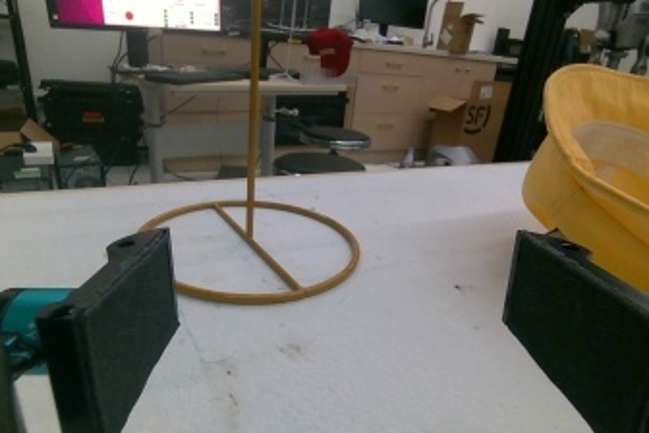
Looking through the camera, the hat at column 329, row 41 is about 172.3 cm away.
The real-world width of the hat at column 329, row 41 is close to 19.3 cm.
